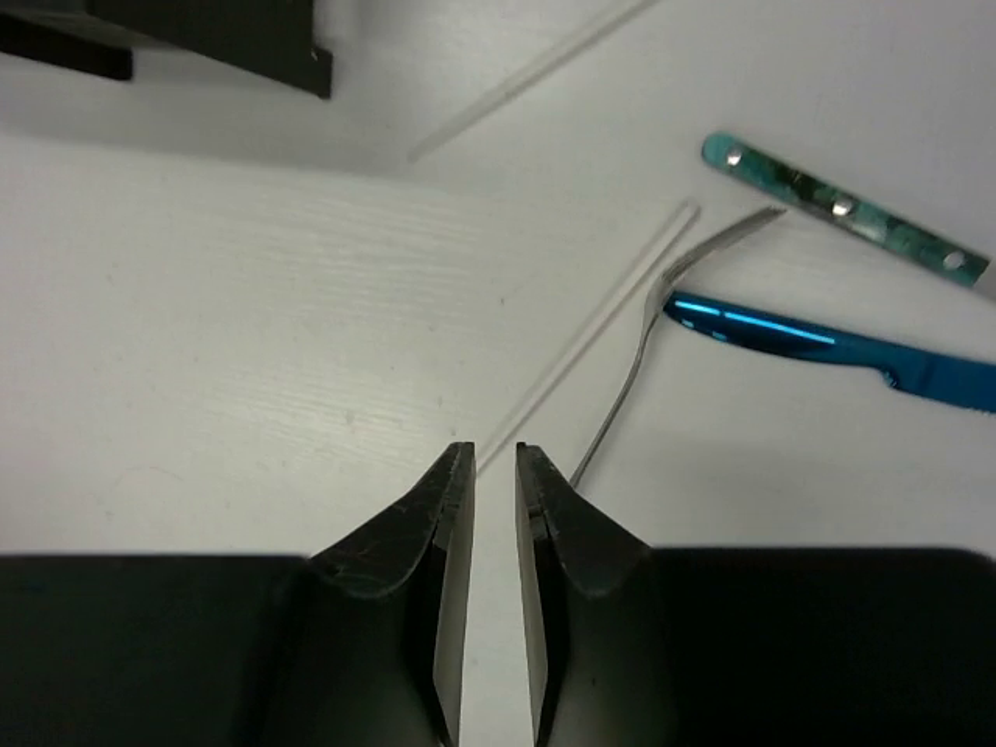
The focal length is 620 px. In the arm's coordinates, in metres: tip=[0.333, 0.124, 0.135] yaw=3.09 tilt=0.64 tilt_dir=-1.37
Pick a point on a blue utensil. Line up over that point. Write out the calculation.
Blue utensil: at (959, 382)
Spot straight below the gripper: (553, 348)
Gap right in the picture: about 0.164 m
Gap up in the picture: about -0.010 m
Picture right, in the arm's axes = (cos(yaw), sin(yaw)) = (cos(3.09), sin(3.09)) = (-0.999, 0.052)
Picture up, in the arm's axes = (-sin(yaw), cos(yaw)) = (-0.052, -0.999)
Move = gap right * picture right + gap up * picture up = 0.164 * (-0.999, 0.052) + (-0.010) * (-0.052, -0.999) = (-0.163, 0.019) m
Goal = tip + move = (0.333, 0.124) + (-0.163, 0.019) = (0.170, 0.143) m
Distance to move = sqrt((-0.163)^2 + 0.019^2) = 0.164 m
Lined up before the move (within 0.02 m)? 0.164 >= 0.02, so no
